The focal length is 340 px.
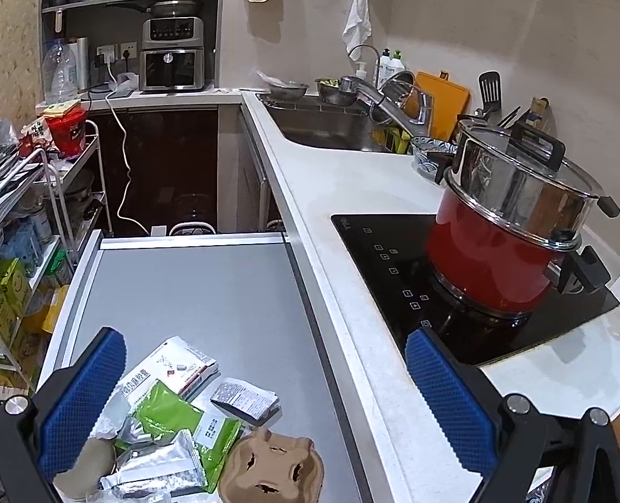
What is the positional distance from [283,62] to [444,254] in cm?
118.2

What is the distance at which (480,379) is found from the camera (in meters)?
0.083

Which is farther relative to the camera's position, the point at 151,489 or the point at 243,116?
the point at 243,116

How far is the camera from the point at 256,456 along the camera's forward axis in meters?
0.291

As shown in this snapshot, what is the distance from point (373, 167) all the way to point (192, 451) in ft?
2.078

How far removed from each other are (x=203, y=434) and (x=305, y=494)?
0.411ft

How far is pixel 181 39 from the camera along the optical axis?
106.2 cm

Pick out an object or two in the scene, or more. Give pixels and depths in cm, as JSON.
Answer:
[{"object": "silver wrapper", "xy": [157, 471], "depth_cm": 26.6}, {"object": "white counter", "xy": [317, 193], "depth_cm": 58.1}, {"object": "grey metal table", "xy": [201, 287], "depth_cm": 53.0}, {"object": "sink", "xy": [324, 126], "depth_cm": 124.6}, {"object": "red pot", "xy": [502, 243], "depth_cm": 33.4}, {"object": "green packet", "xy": [179, 421], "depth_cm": 31.8}]

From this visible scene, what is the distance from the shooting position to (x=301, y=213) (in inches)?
20.39

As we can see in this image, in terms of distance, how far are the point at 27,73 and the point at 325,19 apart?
1.239 meters

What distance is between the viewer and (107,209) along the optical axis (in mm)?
1366

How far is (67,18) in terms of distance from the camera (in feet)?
3.132

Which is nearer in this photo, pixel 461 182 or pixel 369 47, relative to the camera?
pixel 461 182

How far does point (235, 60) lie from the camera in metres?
1.206

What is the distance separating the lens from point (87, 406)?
0.072m

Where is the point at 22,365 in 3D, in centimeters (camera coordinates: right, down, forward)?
(-76.9, 32.9, 65.1)

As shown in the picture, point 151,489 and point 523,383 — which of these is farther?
point 523,383

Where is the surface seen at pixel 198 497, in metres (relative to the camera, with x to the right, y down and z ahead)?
(-0.106, 0.259, 0.276)
